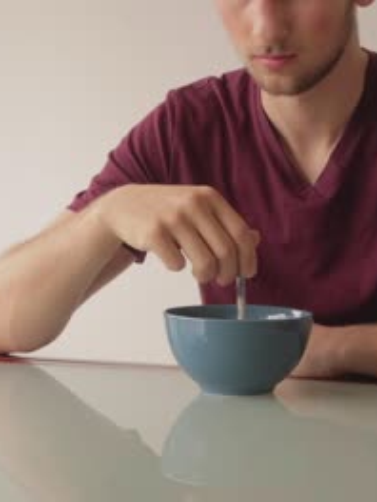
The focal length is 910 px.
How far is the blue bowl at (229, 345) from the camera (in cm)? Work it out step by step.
Edge pixels: (166, 335), (310, 335)
Physical size ≈ 12.4 cm
Apparent size = 310 - 166 = 144 px
Depth = focal length · physical size / apparent size = 910 · 12.4 / 144 = 78.4 cm
